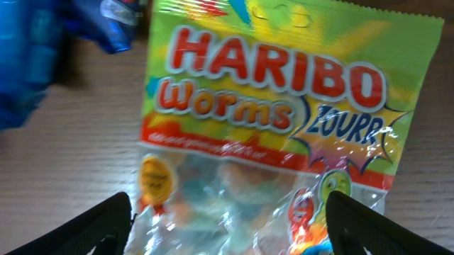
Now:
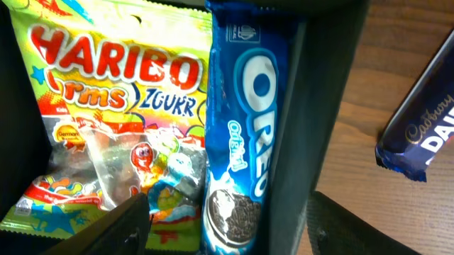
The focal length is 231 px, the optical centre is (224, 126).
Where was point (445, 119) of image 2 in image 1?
out of view
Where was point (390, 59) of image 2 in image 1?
out of view
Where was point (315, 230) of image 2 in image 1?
on the gripper
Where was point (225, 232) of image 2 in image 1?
out of view
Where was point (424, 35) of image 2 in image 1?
out of view
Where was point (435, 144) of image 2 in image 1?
out of view
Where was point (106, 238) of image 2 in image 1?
on the gripper
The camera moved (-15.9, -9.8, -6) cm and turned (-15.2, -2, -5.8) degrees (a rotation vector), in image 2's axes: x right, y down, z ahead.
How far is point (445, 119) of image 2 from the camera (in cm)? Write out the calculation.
Match in image 1: out of view, so can't triangulate
Depth ≈ 12.9 cm
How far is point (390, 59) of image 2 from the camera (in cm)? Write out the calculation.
Match in image 1: out of view, so can't triangulate
Depth ≈ 14.7 cm
